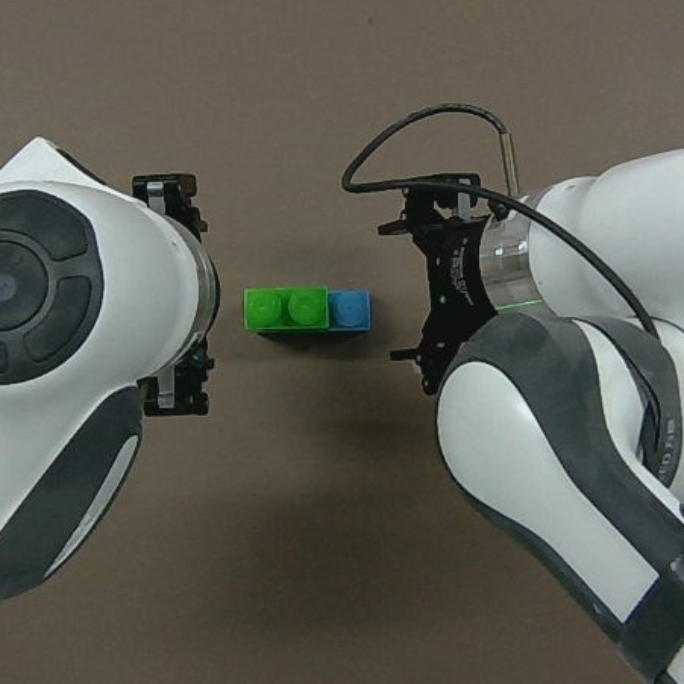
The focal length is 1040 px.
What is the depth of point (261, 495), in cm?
83.9
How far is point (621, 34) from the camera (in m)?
0.880
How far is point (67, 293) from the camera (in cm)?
36.3
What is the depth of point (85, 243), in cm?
37.0
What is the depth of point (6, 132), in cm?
87.3
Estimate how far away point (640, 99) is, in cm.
87.5
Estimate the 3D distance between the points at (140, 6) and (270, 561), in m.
0.473
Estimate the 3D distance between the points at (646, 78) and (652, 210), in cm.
42.0
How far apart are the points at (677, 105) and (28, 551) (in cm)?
65.9
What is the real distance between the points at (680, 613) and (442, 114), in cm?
54.4
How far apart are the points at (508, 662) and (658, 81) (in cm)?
48.9
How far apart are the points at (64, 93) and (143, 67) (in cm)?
7.0
